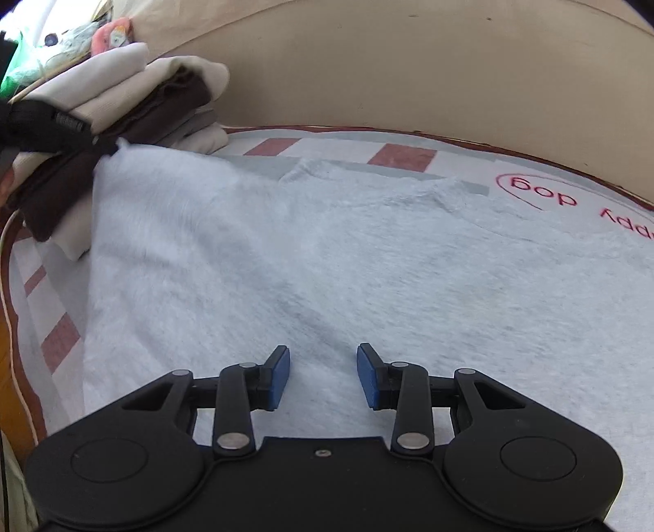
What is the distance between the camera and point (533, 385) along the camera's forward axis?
0.421 feet

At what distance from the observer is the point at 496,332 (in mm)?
156

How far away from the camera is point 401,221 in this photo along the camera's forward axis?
23.7 centimetres

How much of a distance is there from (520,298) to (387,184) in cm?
16.7

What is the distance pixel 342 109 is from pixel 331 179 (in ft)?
0.608

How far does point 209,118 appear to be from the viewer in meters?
0.418

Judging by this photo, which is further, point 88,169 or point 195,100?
point 195,100

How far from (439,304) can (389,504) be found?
153mm

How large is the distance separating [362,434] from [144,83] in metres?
0.440

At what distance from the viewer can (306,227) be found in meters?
0.245

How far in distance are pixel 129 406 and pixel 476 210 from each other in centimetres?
26.5

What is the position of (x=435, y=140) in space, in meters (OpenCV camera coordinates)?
(0.146, -0.183, 0.342)

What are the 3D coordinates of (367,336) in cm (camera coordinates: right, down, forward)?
(2.6, 3.1, 17.1)

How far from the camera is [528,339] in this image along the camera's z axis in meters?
0.147

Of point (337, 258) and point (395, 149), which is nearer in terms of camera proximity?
point (337, 258)

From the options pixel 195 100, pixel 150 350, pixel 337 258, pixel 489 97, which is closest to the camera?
pixel 150 350

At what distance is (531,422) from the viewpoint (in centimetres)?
5.4

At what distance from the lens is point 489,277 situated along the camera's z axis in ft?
0.601

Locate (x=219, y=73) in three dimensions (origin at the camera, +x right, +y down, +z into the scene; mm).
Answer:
(-158, -323, 369)

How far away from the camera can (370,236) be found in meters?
0.231

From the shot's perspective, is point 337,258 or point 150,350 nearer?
point 150,350

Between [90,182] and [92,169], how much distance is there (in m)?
0.016

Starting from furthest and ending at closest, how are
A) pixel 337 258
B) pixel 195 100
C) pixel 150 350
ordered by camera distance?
pixel 195 100, pixel 337 258, pixel 150 350
